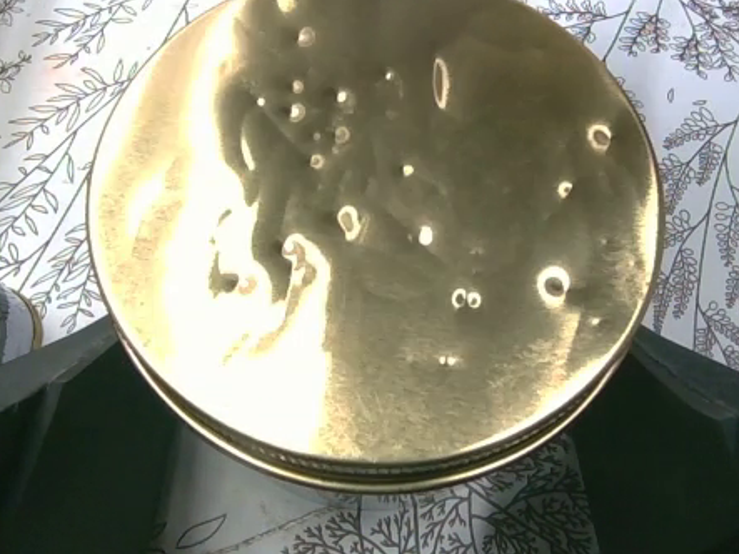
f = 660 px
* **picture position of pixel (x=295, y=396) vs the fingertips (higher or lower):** lower
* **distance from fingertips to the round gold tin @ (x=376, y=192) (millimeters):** 63
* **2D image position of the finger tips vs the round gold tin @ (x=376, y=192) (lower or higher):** lower
